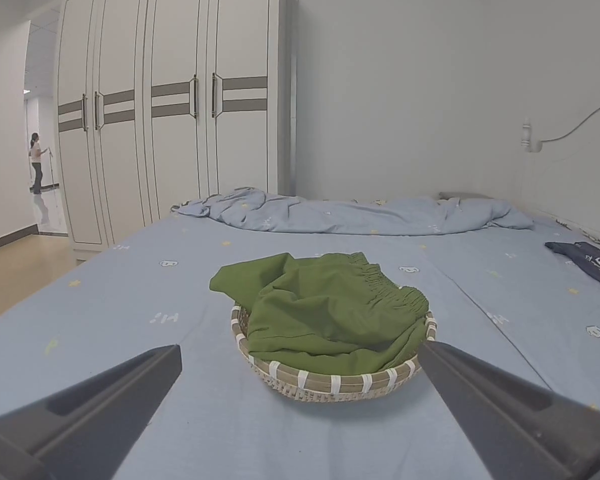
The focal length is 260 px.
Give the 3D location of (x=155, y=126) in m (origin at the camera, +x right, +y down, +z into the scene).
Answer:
(-0.847, -0.652, 1.301)

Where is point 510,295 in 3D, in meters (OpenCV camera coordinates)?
(0.476, 0.132, 0.486)

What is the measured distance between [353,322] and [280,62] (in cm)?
145.7

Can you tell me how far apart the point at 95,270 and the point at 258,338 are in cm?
59.3

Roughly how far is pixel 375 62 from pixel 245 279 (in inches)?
75.99

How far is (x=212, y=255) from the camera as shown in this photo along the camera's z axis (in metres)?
0.703

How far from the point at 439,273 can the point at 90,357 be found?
2.400 ft

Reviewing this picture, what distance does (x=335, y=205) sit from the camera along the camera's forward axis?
3.436 feet

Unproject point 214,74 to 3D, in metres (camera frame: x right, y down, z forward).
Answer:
(-0.468, -0.896, 1.205)

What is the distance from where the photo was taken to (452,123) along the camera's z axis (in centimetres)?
172.0

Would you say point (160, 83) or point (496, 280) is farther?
point (160, 83)

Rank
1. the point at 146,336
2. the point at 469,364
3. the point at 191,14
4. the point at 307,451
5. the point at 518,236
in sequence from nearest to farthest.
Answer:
the point at 469,364
the point at 307,451
the point at 146,336
the point at 518,236
the point at 191,14

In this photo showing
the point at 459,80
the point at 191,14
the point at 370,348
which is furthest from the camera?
the point at 459,80

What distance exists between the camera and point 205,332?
0.397 metres

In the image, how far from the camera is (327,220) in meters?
0.928

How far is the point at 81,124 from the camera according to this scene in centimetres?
128.3

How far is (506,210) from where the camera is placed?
39.92 inches

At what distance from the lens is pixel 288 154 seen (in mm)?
1832

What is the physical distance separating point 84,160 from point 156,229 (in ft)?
3.623

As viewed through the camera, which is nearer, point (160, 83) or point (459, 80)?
point (160, 83)

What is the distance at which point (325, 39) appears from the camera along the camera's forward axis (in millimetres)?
1543

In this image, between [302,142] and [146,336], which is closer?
[146,336]

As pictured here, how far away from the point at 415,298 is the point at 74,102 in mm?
2126
